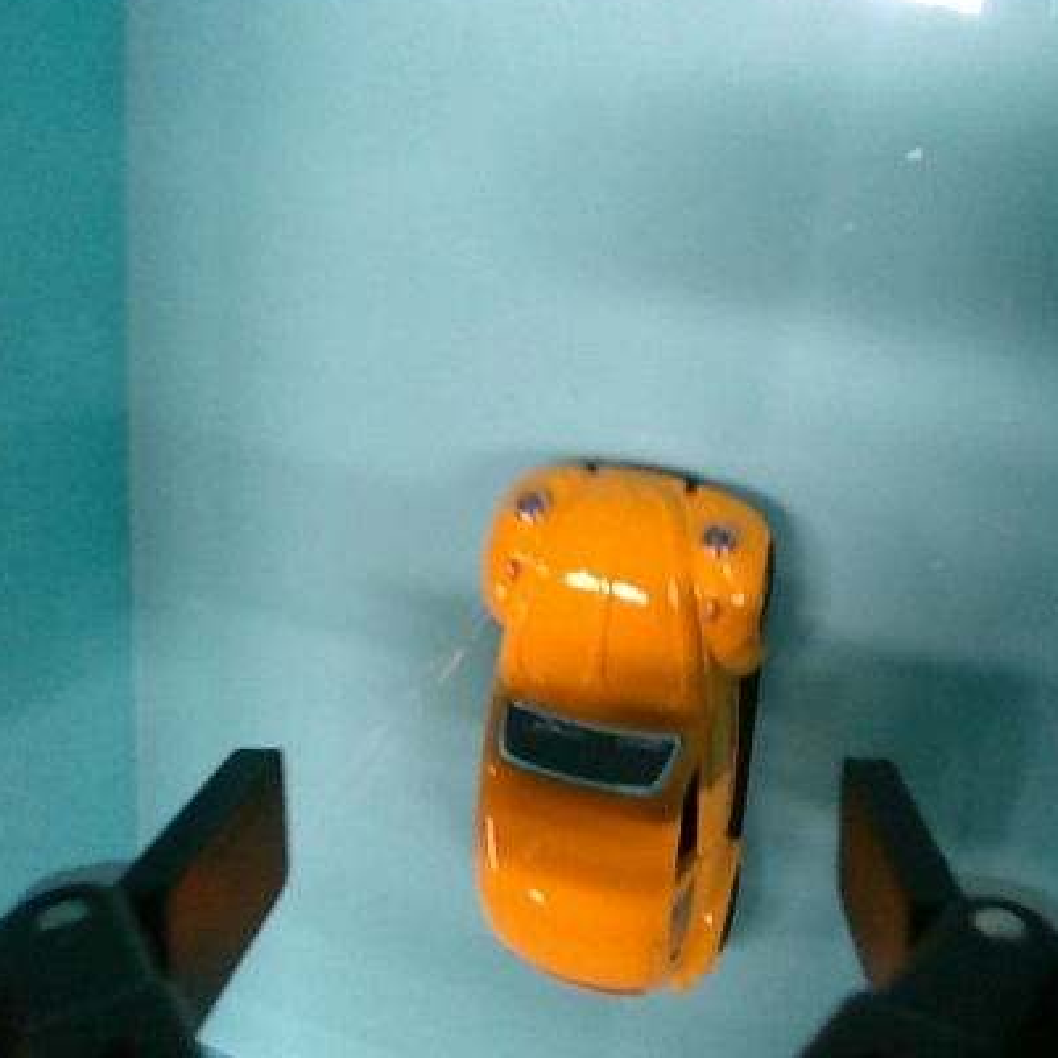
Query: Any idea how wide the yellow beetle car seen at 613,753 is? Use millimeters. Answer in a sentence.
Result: The real width of the yellow beetle car seen at 613,753 is roughly 44 millimeters.
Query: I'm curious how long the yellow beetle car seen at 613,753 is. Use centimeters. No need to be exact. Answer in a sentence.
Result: The true length of the yellow beetle car seen at 613,753, not its pixel size, is 8 centimeters.
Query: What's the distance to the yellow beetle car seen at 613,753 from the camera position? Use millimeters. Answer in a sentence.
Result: In camera coordinates, the yellow beetle car seen at 613,753 has a depth of 158 millimeters.
